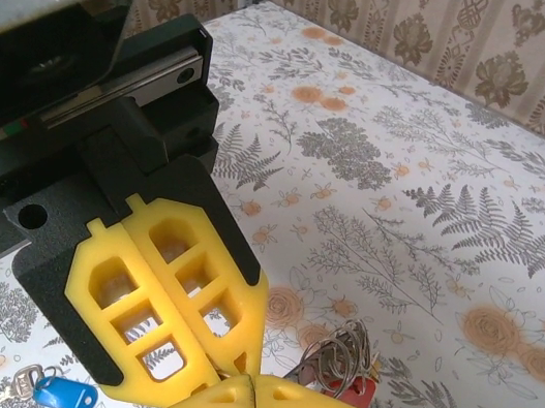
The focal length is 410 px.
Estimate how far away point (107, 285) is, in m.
0.108
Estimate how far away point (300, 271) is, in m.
0.366
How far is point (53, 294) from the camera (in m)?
0.095
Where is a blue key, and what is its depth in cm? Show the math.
Pixel: (74, 397)
Endpoints: (35, 387), (96, 402)
Apparent size = √((96 − 35)² + (402 − 387)²) = 63 px
Real size ≈ 4.8 cm
Depth = focal length × real size ÷ apparent size = 410 × 4.8 ÷ 63 = 31.2 cm
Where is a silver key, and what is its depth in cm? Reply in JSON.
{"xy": [22, 386], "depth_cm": 30.5}
